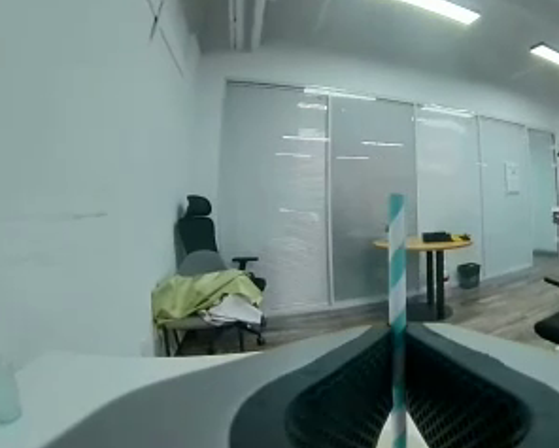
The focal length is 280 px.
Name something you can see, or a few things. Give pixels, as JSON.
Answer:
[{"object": "straw", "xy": [395, 273]}]

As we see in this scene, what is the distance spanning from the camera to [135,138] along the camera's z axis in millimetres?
1444

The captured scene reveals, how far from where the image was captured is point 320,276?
9.250 ft

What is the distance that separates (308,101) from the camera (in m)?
2.738

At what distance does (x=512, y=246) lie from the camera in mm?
2982

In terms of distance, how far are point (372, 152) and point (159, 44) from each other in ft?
6.976

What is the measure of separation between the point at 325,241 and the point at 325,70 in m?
1.760

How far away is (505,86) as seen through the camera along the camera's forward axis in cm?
288.7

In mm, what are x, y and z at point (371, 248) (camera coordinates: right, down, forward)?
(913, 267, 2831)

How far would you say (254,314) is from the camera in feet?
5.882

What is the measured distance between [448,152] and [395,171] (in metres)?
0.786

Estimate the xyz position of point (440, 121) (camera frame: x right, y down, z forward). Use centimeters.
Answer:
(184.0, -121.2, 283.2)

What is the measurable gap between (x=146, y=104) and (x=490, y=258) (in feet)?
12.494

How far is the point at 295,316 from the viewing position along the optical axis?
2764 millimetres

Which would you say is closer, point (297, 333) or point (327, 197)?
point (297, 333)

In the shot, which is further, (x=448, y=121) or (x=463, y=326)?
(x=448, y=121)

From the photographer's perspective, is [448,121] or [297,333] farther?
[448,121]

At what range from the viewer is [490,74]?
2851 millimetres
